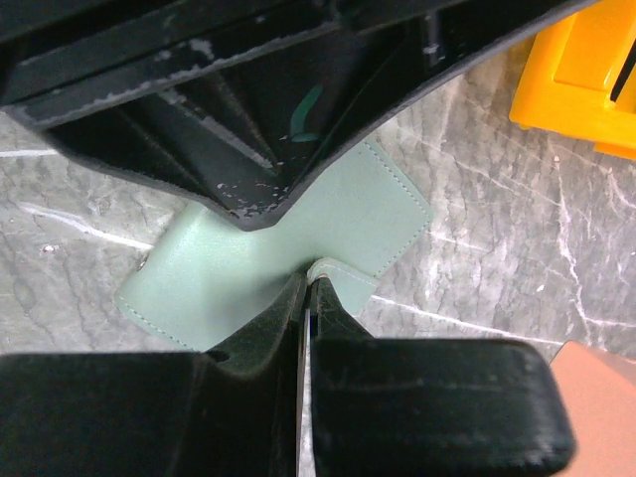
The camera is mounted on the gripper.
> Which one is closer up, the spot at pixel (x=43, y=238) or the spot at pixel (x=440, y=311)? Use a full sentence.
In the depth comparison of the spot at pixel (x=43, y=238) and the spot at pixel (x=440, y=311), the closer one is the spot at pixel (x=43, y=238).
> Which is at less depth: the spot at pixel (x=104, y=82) or the spot at pixel (x=550, y=38)? Use a full sentence.
Comparing the spot at pixel (x=104, y=82) with the spot at pixel (x=550, y=38), the nearer to the camera is the spot at pixel (x=104, y=82).
> Find the depth of the spot at pixel (x=66, y=262). In metres, please. Use a full sentence.
From where the picture was taken, the spot at pixel (x=66, y=262) is about 0.134 m away.
